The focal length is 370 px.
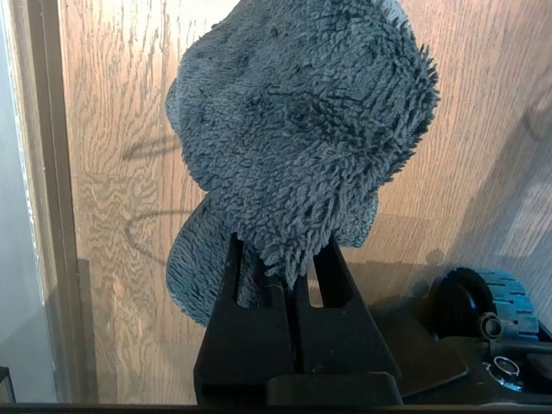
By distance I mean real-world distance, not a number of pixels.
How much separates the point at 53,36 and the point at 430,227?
53.2 centimetres

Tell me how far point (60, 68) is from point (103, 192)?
160 millimetres

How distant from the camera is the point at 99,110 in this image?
443 millimetres

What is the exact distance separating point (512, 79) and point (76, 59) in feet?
1.667

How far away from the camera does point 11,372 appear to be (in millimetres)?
427

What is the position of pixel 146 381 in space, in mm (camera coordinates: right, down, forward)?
(-234, 315, 654)

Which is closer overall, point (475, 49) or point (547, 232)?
point (475, 49)

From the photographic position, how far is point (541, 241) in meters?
0.575

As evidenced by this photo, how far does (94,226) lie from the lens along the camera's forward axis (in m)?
0.512

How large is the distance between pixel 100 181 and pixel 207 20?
24.5cm

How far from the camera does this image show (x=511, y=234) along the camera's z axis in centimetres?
56.6

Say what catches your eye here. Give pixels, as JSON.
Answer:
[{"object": "cloth", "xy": [301, 126]}]

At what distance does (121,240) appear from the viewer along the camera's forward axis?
0.525 meters

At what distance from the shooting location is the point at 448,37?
44.0 centimetres

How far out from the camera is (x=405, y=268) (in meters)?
0.582

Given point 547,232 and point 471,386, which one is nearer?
point 471,386

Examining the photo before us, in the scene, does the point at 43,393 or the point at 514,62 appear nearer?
the point at 514,62

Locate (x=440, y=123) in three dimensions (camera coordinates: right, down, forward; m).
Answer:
(0.203, -0.104, 0.486)
